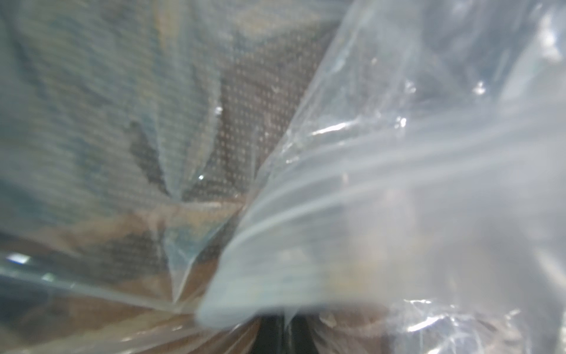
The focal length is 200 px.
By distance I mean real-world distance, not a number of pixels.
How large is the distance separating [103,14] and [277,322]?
117 millimetres

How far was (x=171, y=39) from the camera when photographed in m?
0.070

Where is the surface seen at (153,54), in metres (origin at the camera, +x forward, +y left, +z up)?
(0.070, 0.046, 0.041)

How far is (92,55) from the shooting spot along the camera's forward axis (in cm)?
7.0

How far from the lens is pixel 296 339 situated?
6.2 cm

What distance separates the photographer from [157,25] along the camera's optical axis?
7.0 cm

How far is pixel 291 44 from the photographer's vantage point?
72mm

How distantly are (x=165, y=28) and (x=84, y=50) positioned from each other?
30 mm

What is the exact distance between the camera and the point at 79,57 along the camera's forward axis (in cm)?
7.0

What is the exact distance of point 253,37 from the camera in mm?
70

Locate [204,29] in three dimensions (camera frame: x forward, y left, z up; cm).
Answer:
(7.0, 2.8, 4.8)

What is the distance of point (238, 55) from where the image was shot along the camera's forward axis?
0.071m

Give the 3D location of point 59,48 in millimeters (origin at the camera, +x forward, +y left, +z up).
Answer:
(69, 77, 42)

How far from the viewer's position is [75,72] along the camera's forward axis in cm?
7.0
